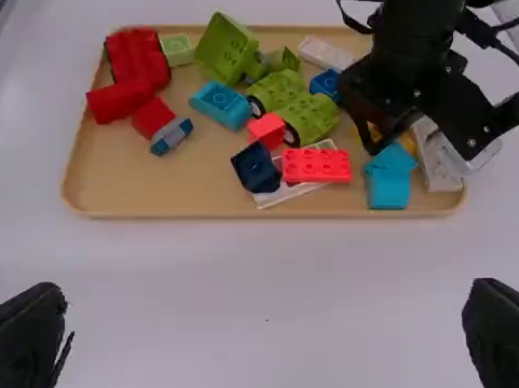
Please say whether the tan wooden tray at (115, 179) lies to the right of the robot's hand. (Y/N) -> N
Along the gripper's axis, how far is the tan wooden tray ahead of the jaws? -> 27.8 cm
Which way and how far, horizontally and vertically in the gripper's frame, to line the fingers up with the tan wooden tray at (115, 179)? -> 14.3 cm left, 12.8 cm down
